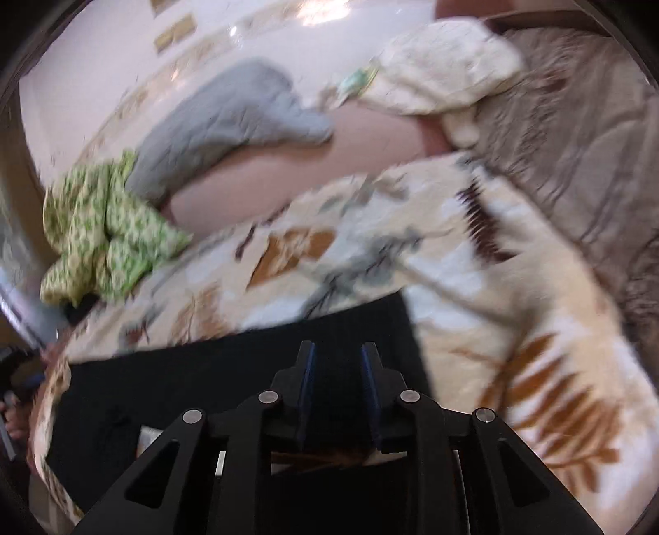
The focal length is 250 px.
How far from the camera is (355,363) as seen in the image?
0.19m

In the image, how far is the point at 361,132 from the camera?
45.4 cm

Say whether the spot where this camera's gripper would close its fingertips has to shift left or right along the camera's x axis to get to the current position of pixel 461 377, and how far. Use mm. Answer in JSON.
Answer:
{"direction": "right", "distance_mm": 85}

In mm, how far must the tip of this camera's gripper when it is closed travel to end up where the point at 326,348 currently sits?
79

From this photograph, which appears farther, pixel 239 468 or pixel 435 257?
pixel 435 257

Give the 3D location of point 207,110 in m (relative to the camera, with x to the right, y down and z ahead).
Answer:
(-0.273, -0.368, 0.393)

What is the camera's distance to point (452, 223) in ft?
0.90

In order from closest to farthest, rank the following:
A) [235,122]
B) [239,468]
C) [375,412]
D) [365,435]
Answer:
[239,468] < [375,412] < [365,435] < [235,122]

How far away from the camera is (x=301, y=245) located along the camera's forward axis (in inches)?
13.85

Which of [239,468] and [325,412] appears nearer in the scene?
[239,468]

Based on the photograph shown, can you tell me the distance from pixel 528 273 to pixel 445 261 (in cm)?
9.6

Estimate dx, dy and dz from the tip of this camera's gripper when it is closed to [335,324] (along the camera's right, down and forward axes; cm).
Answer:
(-0.2, 0.0, 9.3)

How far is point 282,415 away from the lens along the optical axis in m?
0.07

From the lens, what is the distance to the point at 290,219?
0.43m

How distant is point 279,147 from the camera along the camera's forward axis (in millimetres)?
472

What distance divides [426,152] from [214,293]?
0.49m

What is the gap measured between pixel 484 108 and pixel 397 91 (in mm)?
184

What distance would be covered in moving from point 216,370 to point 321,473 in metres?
0.14

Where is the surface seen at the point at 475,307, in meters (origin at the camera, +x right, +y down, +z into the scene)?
(0.109, 0.019, 0.176)

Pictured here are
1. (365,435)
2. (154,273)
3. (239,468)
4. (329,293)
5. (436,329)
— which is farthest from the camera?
(154,273)

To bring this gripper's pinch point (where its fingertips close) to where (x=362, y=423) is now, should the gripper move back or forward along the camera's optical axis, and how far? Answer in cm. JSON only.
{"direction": "forward", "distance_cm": 2.0}

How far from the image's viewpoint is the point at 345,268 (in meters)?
0.28

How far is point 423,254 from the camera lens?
0.796 ft

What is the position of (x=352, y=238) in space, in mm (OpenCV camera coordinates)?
(21, -58, 321)

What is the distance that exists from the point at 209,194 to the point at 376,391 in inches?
23.41

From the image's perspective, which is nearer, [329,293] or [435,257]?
[435,257]

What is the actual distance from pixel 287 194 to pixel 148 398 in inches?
18.22
